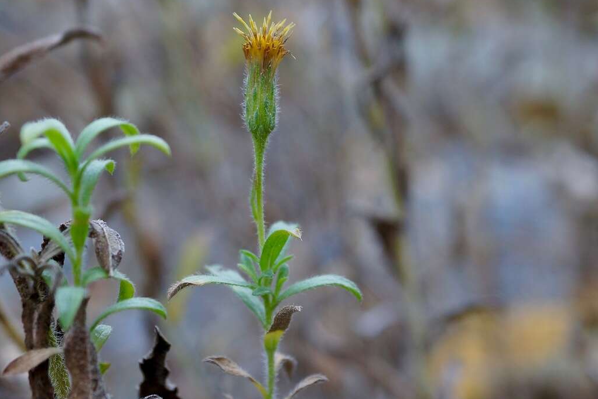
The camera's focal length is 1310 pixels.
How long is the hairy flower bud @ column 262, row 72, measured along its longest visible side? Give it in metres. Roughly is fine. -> 0.02
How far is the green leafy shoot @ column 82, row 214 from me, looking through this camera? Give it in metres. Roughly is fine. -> 0.20
